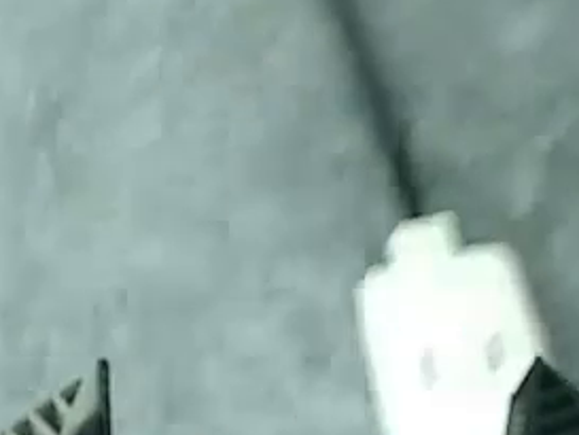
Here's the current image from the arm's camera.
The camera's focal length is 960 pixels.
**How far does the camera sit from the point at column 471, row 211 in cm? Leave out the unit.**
19.2

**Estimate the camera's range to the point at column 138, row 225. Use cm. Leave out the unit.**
19.0

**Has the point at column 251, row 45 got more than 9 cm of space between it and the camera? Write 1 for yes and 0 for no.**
1

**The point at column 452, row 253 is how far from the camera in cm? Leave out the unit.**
19.0

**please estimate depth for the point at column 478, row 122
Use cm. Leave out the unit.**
19.1

